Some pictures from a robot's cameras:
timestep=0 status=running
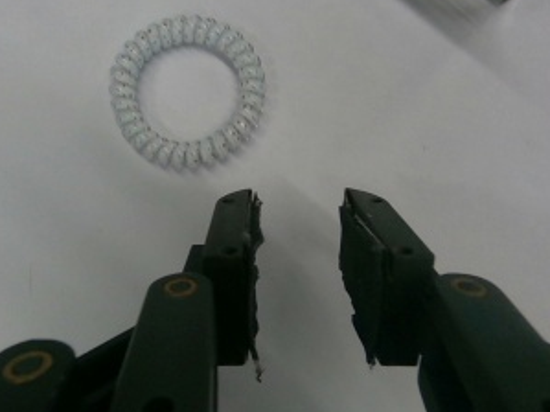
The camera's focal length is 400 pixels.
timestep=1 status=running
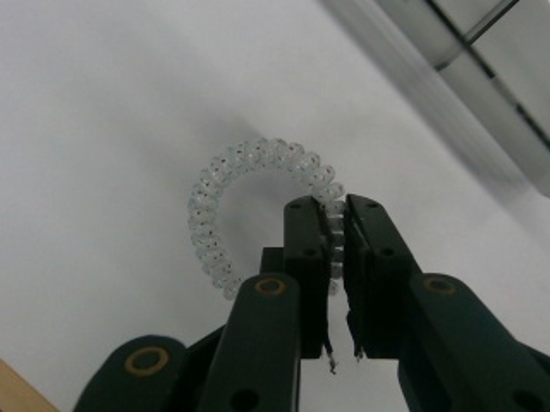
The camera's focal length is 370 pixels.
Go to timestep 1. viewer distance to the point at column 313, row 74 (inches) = 5.7
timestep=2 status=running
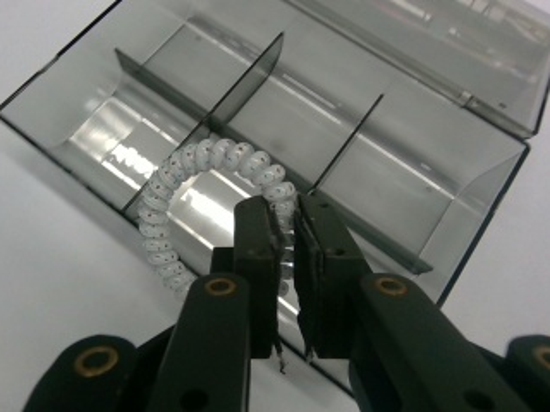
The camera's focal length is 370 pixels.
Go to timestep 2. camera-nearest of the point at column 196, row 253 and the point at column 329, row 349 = point at column 329, row 349
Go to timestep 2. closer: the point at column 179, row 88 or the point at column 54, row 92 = point at column 54, row 92
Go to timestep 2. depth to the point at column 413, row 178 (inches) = 7.8
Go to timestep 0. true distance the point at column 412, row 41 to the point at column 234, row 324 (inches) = 4.4
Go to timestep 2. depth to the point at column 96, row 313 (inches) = 6.5
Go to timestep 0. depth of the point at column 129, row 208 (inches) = 5.5
